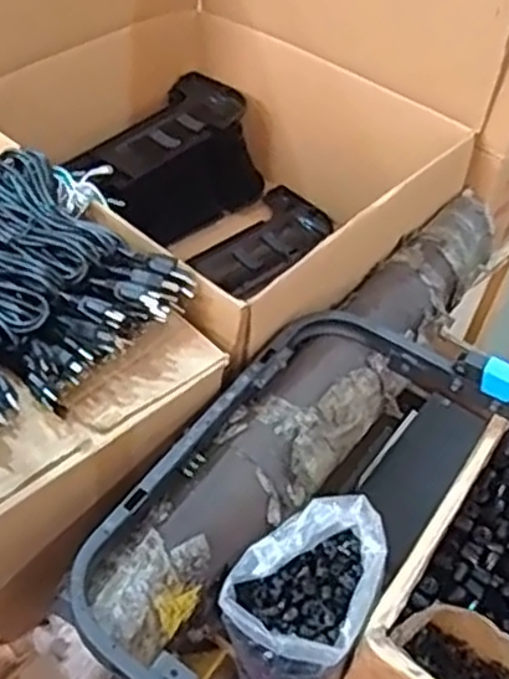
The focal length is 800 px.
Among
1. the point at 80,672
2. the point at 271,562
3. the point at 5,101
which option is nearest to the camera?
the point at 80,672

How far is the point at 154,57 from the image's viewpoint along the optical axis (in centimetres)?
139.8

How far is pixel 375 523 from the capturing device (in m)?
0.845

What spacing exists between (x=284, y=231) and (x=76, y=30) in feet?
1.608

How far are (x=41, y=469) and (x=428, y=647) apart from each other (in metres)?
0.457

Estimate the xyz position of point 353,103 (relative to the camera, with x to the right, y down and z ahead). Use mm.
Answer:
(164, -395, 1335)

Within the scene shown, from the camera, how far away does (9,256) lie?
0.883 meters

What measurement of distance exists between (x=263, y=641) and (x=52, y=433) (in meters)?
0.283

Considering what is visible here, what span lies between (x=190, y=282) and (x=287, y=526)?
0.914 feet

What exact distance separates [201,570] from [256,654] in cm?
9.2

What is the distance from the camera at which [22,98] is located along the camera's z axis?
117.2 centimetres

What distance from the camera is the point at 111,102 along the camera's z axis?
1.270 metres

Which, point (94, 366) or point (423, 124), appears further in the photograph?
point (423, 124)

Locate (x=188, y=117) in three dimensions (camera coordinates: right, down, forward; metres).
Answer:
(-0.115, -0.383, 1.360)

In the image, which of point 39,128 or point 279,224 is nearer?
point 39,128

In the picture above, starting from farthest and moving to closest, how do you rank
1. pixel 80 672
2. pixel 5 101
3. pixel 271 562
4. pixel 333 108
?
pixel 333 108, pixel 5 101, pixel 271 562, pixel 80 672

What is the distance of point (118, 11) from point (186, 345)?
0.738m

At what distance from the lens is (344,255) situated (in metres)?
1.024

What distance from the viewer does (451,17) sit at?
1.131 metres

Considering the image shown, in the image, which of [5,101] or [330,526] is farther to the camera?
[5,101]

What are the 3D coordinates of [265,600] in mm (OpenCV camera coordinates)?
(10, 257, 807)

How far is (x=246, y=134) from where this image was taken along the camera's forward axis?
1453 millimetres

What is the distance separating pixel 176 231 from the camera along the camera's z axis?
1.381 m
